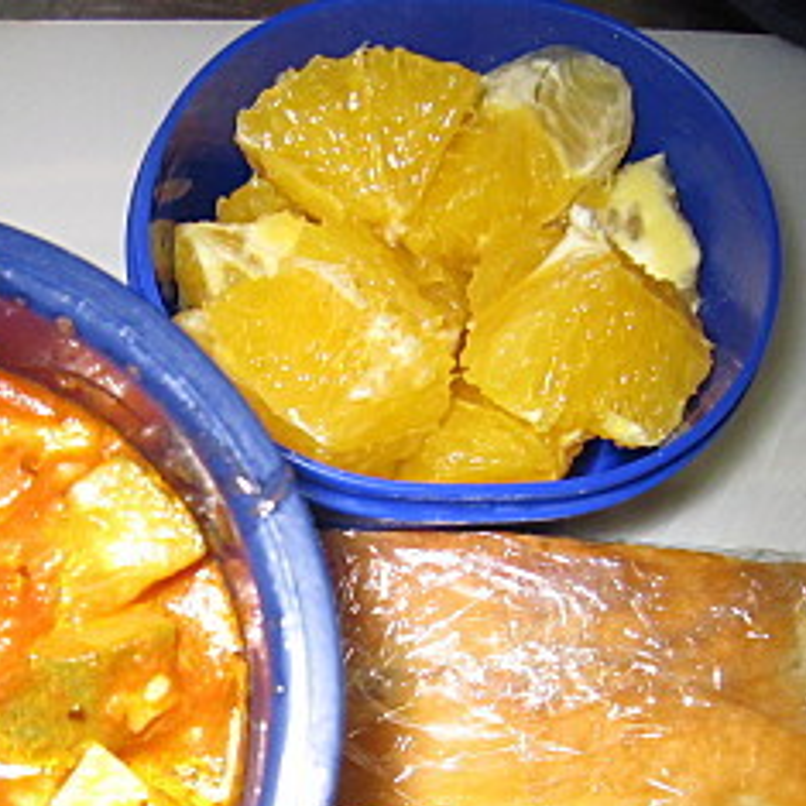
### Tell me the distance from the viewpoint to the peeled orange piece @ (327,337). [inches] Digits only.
14.2

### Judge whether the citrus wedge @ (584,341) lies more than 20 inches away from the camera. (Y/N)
N

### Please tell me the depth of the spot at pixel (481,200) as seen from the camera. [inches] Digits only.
15.0

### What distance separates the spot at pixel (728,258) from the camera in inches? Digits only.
15.4

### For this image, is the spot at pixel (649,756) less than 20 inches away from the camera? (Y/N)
Y

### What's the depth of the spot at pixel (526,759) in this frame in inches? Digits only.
13.9

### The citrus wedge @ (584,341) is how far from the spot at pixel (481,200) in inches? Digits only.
1.4

